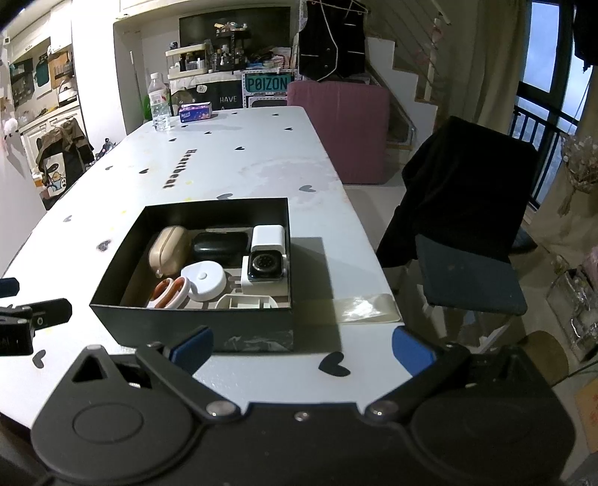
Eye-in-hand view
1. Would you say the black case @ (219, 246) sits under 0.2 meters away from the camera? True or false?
false
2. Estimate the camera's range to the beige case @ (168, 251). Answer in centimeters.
30.2 centimeters
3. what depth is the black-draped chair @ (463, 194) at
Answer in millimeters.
844 millimeters
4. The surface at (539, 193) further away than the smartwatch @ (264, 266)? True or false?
true
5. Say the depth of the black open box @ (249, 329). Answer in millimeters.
230 millimeters
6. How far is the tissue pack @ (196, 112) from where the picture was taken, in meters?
0.877 meters
